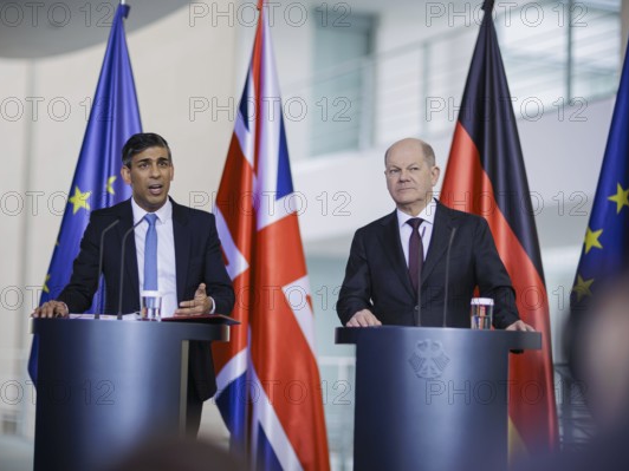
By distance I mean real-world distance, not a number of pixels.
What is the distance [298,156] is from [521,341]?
9.38 meters

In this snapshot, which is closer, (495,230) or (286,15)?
(495,230)

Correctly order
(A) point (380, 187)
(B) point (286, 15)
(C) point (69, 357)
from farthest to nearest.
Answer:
(B) point (286, 15) > (A) point (380, 187) > (C) point (69, 357)

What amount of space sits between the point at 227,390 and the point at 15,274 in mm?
8236

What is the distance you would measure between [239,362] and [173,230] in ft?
3.80

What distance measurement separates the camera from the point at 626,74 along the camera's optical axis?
497 centimetres

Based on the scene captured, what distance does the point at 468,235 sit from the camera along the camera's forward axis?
3873mm

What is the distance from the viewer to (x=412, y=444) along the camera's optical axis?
325 centimetres

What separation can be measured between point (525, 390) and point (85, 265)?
2.05m

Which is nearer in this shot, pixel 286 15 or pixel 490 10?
pixel 490 10

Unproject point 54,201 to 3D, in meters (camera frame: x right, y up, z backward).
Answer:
(-3.16, 0.42, -12.66)

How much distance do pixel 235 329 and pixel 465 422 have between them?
6.11 feet

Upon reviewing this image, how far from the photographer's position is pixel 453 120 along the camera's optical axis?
36.3ft

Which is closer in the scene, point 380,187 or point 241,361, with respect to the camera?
point 241,361

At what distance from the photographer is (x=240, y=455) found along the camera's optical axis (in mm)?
977

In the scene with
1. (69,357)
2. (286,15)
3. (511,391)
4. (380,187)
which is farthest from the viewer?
(286,15)

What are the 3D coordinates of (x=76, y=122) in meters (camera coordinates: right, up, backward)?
(-2.81, 1.34, -12.26)

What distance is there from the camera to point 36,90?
488 inches

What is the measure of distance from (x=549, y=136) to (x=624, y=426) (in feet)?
24.0

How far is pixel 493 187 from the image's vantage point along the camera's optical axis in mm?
4949

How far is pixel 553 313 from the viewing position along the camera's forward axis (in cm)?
925

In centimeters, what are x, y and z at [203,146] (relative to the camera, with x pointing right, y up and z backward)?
(-125, 100, -1177)

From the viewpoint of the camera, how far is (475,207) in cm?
496
